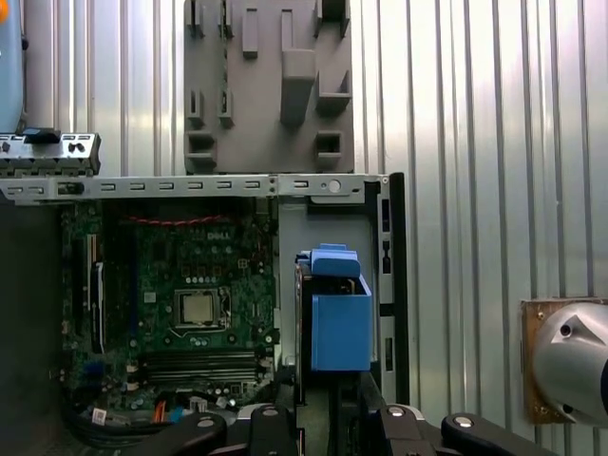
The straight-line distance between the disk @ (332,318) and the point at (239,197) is 7 inches.
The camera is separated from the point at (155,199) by 12 inches.
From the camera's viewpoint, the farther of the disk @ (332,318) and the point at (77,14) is the point at (77,14).
